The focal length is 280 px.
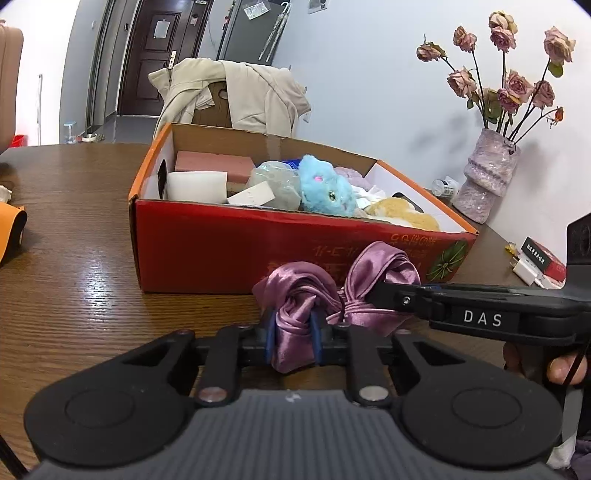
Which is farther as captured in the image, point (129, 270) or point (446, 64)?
point (446, 64)

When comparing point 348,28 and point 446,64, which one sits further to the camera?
point 348,28

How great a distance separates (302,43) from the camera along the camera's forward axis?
5.746 feet

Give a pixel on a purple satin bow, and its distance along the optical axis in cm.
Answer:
(384, 264), 17.3 cm

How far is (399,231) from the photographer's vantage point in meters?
0.200

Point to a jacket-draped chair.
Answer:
(229, 92)

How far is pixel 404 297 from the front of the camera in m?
0.159

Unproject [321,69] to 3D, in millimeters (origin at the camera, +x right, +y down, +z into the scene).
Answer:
(174, -1133, 1499)

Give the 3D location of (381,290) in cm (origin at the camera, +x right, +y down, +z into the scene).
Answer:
(5.6, 2.8, 17.1)

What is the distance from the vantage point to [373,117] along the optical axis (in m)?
1.099

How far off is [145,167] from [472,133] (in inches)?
34.55

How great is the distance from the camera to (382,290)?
6.72 inches

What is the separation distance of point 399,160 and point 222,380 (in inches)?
42.27

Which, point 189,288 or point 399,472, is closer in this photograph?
point 399,472

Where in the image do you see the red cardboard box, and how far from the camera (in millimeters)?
(222, 251), 161 millimeters

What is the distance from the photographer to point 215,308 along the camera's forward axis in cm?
17.5

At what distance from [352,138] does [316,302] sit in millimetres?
1262

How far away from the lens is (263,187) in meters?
0.260

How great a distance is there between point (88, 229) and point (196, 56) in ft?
14.510

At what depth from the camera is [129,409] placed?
1.82 inches
